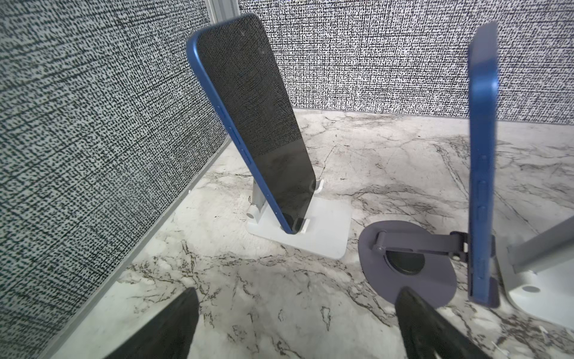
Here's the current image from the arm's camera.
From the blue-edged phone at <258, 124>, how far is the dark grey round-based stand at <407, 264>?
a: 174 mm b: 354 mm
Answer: a: 174 mm
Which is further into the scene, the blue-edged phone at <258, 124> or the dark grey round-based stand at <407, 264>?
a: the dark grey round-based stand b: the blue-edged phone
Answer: a: the dark grey round-based stand
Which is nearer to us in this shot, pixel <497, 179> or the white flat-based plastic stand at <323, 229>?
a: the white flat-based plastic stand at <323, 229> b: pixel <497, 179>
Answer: a: the white flat-based plastic stand at <323, 229>
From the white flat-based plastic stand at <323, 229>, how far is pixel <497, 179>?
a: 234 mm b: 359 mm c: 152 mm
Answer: a: 234 mm
